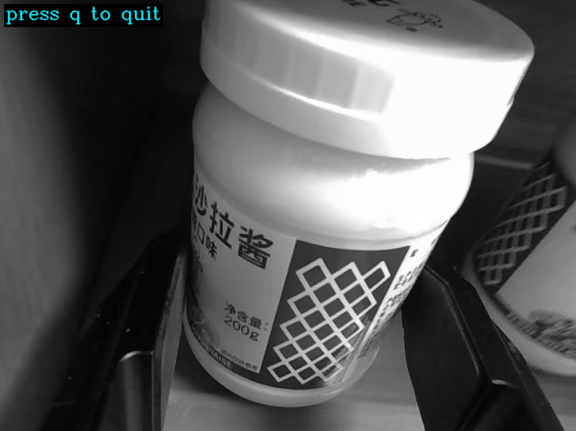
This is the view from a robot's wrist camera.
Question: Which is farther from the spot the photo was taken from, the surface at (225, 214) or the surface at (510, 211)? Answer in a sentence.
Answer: Of the surface at (225, 214) and the surface at (510, 211), the more distant from the viewpoint is the surface at (510, 211).

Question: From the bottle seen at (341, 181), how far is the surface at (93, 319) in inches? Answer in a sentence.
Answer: Measured in 3D, the distance from the bottle seen at (341, 181) to the surface at (93, 319) is 2 inches.

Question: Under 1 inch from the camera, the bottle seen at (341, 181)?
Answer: Nope

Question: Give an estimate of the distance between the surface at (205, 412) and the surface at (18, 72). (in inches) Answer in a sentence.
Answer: Measured in 3D, the distance from the surface at (205, 412) to the surface at (18, 72) is 3 inches.

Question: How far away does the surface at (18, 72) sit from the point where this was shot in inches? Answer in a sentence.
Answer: From where the picture was taken, the surface at (18, 72) is about 3 inches away.

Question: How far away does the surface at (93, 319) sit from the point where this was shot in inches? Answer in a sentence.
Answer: Along the camera's viewing axis, the surface at (93, 319) is 3 inches out.

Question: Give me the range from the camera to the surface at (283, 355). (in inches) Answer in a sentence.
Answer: Relative to the camera, the surface at (283, 355) sits at a depth of 4 inches.

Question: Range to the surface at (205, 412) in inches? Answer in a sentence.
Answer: From where the picture was taken, the surface at (205, 412) is about 5 inches away.

